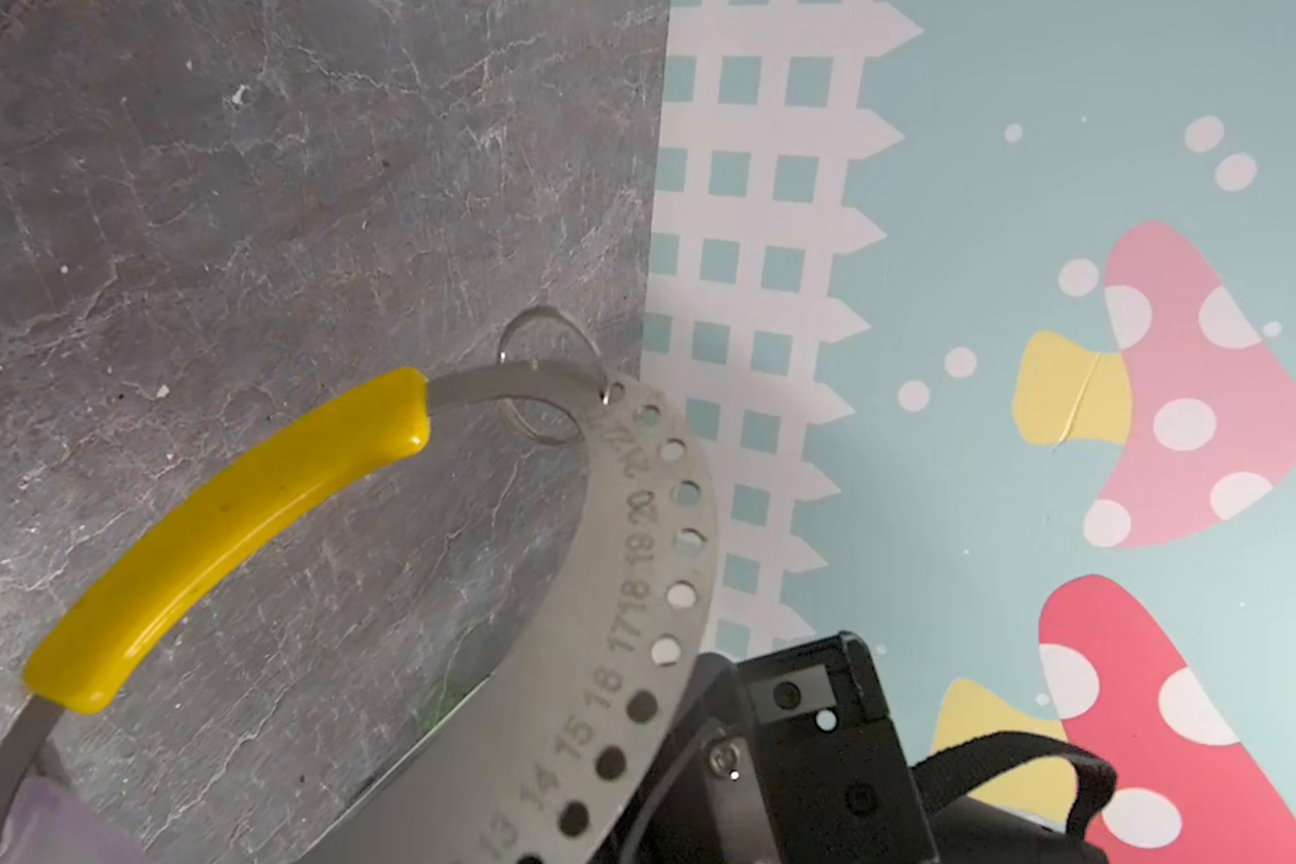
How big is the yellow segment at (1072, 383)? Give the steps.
Physical size ≈ 6.1 cm
Edge pixels: (1072, 342), (1072, 438)
Apparent size = 438 - 342 = 96 px
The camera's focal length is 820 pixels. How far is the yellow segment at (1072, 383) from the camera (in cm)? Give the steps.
Distance = focal length × physical size / apparent size = 820 × 6.1 / 96 = 52.1 cm
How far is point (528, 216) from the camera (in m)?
0.45
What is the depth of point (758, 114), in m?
0.60
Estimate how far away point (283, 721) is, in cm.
35.1
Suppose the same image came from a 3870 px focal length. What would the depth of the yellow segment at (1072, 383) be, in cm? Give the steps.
Distance = focal length × physical size / apparent size = 3870 × 6.1 / 96 = 245.9 cm
